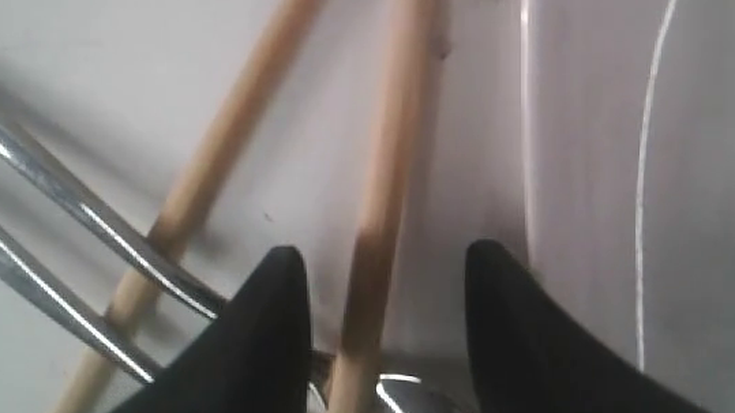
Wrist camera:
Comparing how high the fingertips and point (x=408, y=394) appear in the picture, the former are higher.
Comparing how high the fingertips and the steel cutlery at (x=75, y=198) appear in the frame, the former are lower.
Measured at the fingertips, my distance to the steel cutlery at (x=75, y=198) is 6.9cm.
